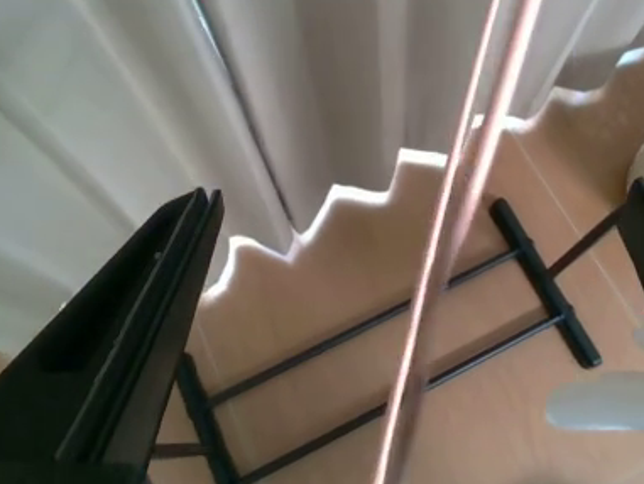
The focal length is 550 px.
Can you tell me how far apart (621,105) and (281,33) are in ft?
3.17

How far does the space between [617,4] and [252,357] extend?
1.02m

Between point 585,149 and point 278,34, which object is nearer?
point 278,34

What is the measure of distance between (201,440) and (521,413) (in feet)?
2.06

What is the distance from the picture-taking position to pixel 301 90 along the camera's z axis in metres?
0.87

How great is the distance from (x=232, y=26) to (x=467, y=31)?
1.408 ft

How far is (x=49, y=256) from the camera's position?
91.8 cm

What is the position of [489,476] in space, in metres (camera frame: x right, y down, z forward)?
(0.326, 0.455, 1.046)

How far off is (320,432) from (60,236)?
1.953 ft

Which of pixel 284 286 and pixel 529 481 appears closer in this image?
pixel 529 481

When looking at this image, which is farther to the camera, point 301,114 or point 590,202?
point 590,202

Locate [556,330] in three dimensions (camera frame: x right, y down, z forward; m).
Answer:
(0.496, 0.188, 1.119)

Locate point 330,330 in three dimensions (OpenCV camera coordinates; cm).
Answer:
(2.1, 18.6, 116.5)

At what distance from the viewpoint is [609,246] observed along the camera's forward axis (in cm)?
116.7

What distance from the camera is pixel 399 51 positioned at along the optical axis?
898 millimetres

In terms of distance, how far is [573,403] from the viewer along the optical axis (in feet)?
3.49

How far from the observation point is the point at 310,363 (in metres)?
1.15

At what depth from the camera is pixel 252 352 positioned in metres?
1.16

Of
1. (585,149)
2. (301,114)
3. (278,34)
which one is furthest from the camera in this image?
(585,149)

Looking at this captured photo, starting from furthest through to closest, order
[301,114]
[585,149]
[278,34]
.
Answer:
[585,149]
[301,114]
[278,34]

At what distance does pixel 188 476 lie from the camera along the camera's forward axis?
1101mm

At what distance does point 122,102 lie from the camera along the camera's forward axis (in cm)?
70.9

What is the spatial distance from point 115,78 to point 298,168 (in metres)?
0.40
